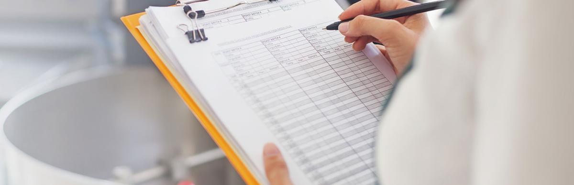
> How far back from the lens is the black binder clip at (196, 29)?
About 85.9 cm
> depth of pixel (41, 105)
About 100.6 cm
> What's nearer the camera in this picture, pixel (555, 40) or pixel (88, 98)?
Pixel (555, 40)
> what is distance of pixel (503, 88) to the camera
About 53.2 cm
> Estimate how far the black binder clip at (196, 29) lies from pixel (503, 88) in the physical scene.
About 39.6 cm
